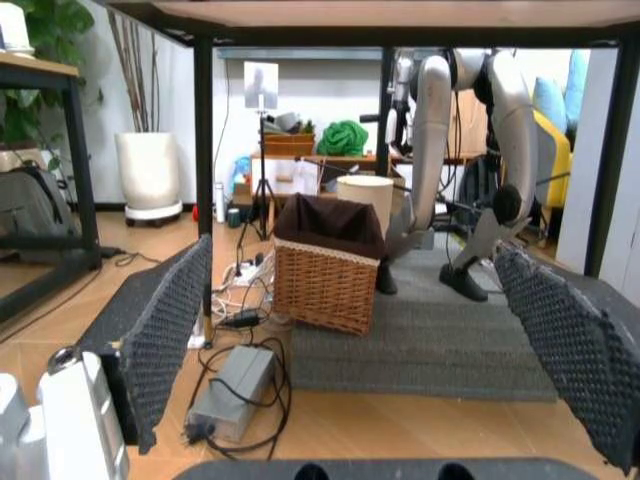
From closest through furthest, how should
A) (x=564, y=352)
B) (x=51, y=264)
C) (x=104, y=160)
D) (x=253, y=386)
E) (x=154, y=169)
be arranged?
(x=564, y=352) → (x=253, y=386) → (x=51, y=264) → (x=154, y=169) → (x=104, y=160)

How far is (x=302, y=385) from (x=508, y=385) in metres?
0.584

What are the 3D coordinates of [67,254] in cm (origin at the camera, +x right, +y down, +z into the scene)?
(-130.0, 6.2, 165.4)

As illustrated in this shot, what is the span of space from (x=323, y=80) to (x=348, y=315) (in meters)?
1.844

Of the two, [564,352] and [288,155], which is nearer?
[564,352]

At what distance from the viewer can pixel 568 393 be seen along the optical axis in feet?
0.311

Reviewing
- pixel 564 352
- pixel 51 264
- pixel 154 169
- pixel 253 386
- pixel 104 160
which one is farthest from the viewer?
pixel 104 160

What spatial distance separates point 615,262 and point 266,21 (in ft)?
5.468

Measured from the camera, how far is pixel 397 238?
108.3 centimetres

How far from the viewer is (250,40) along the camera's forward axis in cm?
89.5

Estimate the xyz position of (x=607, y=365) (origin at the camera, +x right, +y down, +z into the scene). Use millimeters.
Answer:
(73, 24, 81)

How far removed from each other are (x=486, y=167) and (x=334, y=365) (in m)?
1.800

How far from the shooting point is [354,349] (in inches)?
36.12

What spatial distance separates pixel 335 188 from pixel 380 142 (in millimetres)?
564

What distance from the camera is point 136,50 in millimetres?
2189

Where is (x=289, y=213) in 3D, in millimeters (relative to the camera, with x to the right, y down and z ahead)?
(-96, -64, 1088)

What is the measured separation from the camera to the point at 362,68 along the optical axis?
2.433 m

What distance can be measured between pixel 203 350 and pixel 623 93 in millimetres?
1356

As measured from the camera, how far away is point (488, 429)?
824 mm

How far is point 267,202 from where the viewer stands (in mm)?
2348

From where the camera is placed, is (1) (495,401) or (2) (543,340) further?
(1) (495,401)

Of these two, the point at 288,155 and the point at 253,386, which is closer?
the point at 253,386

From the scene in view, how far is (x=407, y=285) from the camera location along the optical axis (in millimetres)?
1248
